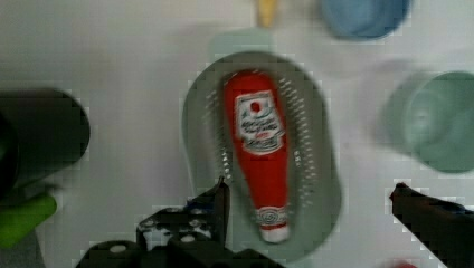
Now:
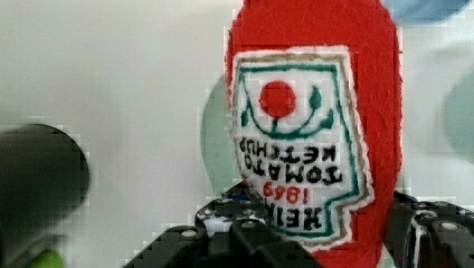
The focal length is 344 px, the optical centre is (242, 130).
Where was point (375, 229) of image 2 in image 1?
moved
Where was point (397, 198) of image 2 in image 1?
on the gripper
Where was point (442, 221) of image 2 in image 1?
on the gripper
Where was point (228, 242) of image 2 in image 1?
on the gripper
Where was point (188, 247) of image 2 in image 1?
on the gripper
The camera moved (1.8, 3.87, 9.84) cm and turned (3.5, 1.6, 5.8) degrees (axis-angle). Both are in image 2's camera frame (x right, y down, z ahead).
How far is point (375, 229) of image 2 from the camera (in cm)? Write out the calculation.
Match in image 1: it moved, so can't triangulate
Estimated depth ≈ 12.5 cm
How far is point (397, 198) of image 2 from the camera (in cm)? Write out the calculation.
Match in image 1: it moves with the camera, so can't triangulate
Estimated depth ≈ 13.8 cm
